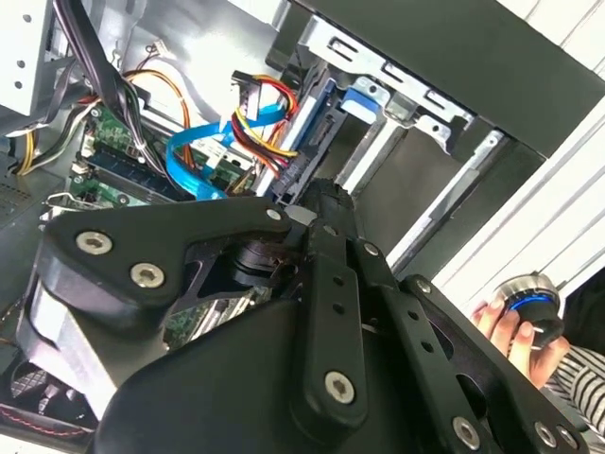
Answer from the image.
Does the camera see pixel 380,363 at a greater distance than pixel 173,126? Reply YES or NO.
NO
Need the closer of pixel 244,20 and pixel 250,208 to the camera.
Pixel 250,208
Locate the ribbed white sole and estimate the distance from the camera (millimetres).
Ribbed white sole not visible
